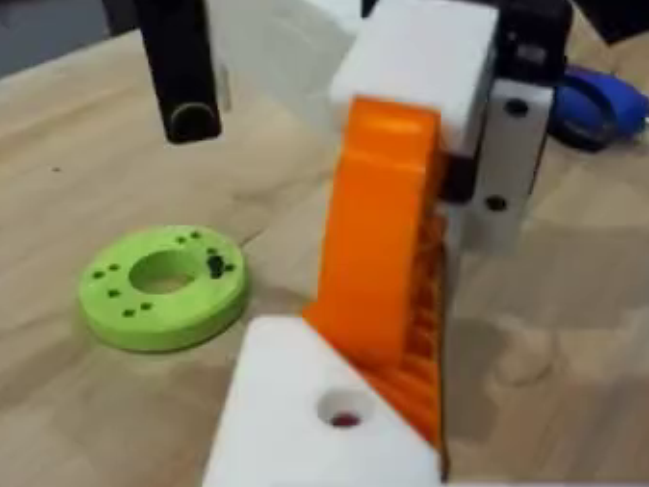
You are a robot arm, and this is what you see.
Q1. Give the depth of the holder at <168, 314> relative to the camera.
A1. 15 inches

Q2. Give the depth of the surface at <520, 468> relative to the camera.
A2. 13 inches

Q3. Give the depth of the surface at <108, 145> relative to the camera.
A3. 22 inches

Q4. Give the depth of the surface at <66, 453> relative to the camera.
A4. 14 inches

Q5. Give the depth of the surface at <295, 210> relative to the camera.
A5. 19 inches

